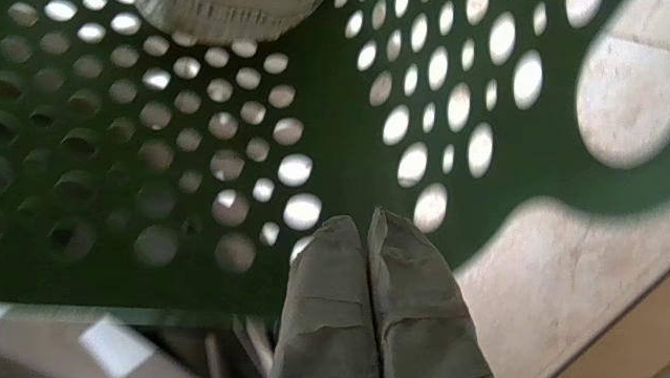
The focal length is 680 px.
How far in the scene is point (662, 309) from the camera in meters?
0.969

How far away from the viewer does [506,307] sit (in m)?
1.003

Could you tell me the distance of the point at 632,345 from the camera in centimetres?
101.0

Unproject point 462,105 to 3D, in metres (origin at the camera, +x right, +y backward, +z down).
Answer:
(0.061, -0.334, -0.039)

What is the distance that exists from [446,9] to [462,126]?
0.063 m

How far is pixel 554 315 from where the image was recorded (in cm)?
103.1

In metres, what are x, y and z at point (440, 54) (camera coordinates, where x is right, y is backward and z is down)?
(0.053, -0.354, -0.067)

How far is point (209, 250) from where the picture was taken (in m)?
0.344

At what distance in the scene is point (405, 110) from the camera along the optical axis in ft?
1.226

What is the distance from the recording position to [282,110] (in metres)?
0.426

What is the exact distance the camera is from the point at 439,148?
13.53 inches

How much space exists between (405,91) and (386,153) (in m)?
0.035

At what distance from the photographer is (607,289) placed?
98.3 centimetres

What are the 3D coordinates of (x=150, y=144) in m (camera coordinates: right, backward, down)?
(-0.104, -0.381, -0.025)

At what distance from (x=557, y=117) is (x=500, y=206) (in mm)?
44
